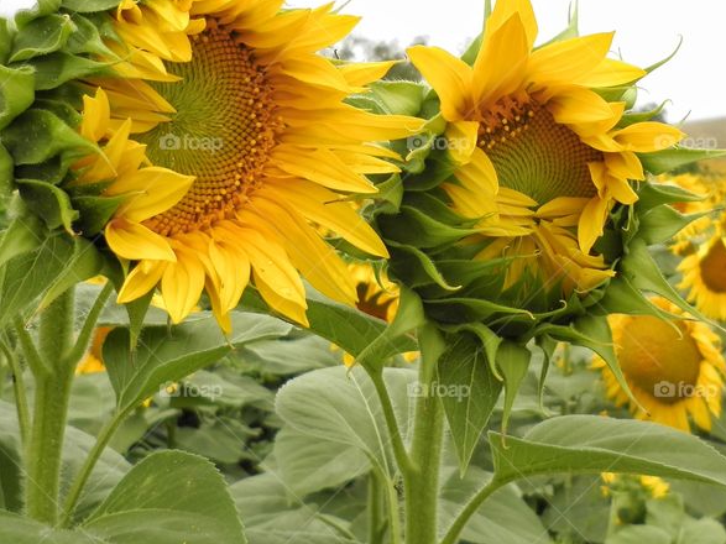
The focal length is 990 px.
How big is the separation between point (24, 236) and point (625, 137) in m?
0.65

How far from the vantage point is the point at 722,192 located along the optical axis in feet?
18.3

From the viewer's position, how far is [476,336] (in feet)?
3.58

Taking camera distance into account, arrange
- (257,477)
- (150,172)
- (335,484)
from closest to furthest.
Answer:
(150,172) → (335,484) → (257,477)

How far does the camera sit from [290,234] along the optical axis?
1128 millimetres

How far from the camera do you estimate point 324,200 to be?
112 cm

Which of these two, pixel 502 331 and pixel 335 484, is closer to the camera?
pixel 502 331

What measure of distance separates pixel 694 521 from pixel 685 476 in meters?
1.32

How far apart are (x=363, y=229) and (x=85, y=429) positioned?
1492 mm

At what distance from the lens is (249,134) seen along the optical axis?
3.75 feet

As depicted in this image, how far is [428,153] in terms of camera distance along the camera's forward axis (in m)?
1.07

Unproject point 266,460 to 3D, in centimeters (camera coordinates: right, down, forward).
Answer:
(-22, 42, 228)

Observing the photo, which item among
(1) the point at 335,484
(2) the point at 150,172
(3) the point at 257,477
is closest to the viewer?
(2) the point at 150,172

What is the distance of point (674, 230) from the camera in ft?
3.61

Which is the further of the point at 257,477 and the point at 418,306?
the point at 257,477

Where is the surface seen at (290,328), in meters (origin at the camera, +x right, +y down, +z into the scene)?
(-0.09, 0.07, 1.25)

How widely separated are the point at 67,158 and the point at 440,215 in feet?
1.28

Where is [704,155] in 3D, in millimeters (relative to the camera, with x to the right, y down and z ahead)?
(379, -130, 1079)

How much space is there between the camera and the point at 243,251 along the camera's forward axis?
1.08m

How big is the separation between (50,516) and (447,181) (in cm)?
62

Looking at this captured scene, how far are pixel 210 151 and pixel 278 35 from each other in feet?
0.49

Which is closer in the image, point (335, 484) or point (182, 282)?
point (182, 282)

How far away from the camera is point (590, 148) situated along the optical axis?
3.71 ft
